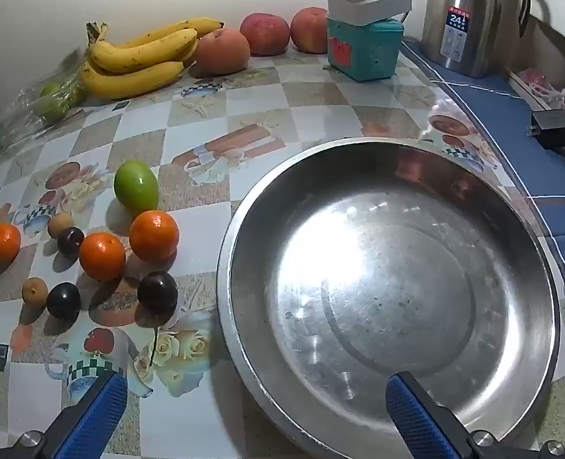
<question>Are the camera and pixel (x=56, y=204) more than 22 inches apart?</question>
<answer>no</answer>
<question>Estimate the distance from the camera to pixel (x=428, y=408). Answer in inches.</question>
<answer>2.9</answer>
<question>how far away is the wide steel bowl at (x=385, y=292) from the camera in this shot
Answer in inches.</question>
<answer>7.6</answer>
<question>How far from pixel (x=123, y=96) is the wide steel bowl at (x=385, y=292) (inches)?</question>
<answer>16.2</answer>
<question>Tell which is farther away: pixel (x=259, y=381) or pixel (x=123, y=96).</question>
<answer>pixel (x=123, y=96)</answer>
